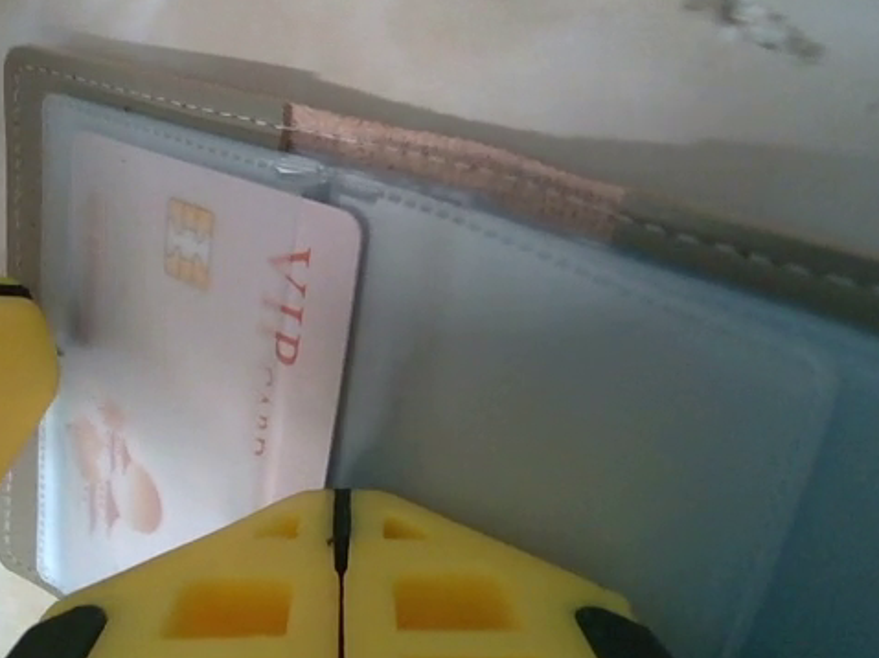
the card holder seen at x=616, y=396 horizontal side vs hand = right
